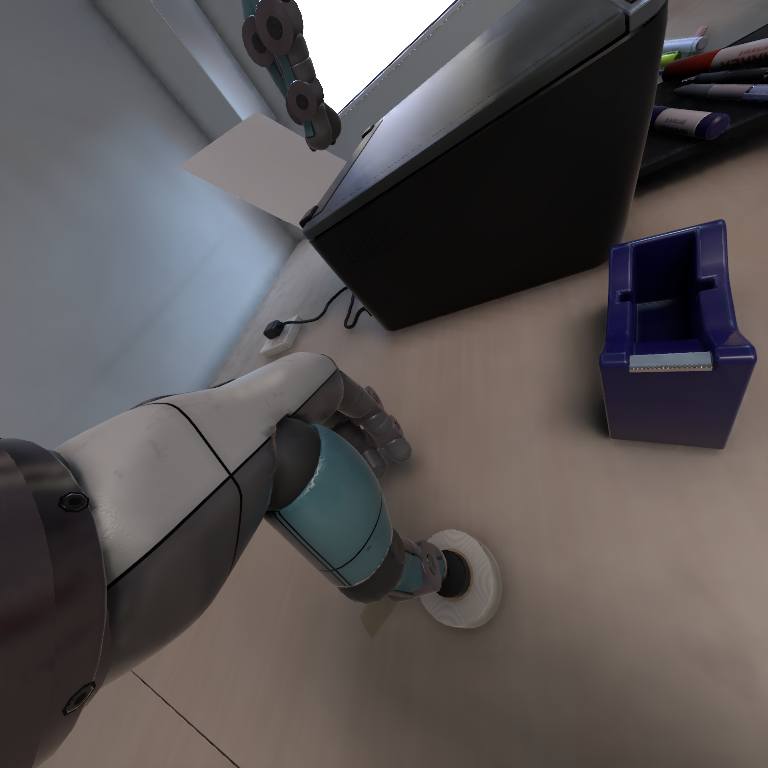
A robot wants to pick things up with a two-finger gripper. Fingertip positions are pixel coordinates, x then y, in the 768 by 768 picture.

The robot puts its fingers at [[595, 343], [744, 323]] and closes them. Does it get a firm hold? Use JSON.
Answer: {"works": true}

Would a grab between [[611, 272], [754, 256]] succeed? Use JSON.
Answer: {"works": false, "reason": "off_balance"}

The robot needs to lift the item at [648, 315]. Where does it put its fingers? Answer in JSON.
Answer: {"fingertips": [[587, 339], [760, 325]]}

